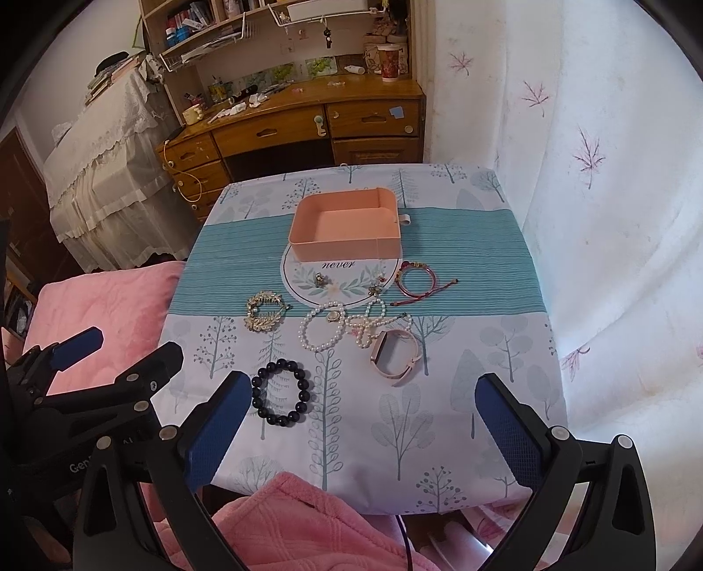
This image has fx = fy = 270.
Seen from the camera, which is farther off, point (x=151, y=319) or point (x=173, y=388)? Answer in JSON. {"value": "point (x=151, y=319)"}
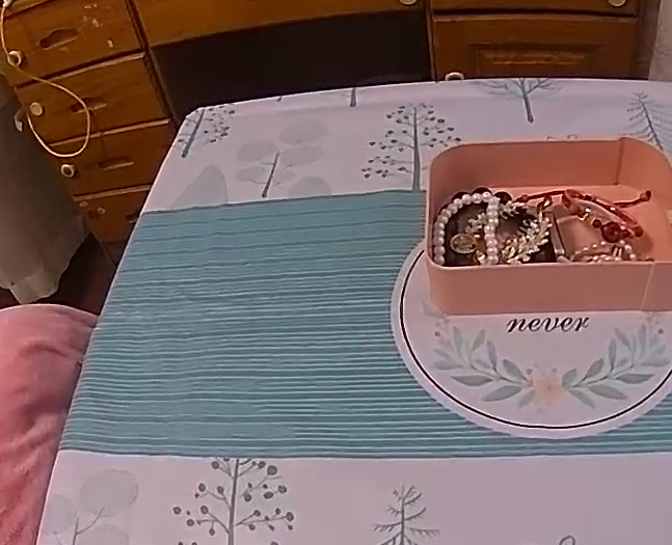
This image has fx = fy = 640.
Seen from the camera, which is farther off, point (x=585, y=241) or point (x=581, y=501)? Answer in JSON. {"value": "point (x=585, y=241)"}
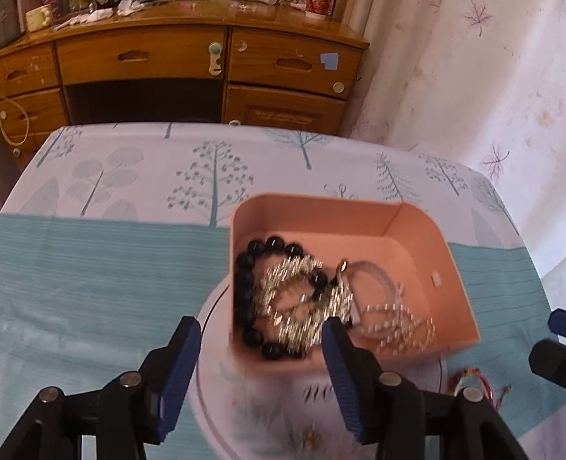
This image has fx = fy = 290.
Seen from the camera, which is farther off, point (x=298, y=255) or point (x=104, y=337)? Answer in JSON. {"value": "point (x=298, y=255)"}
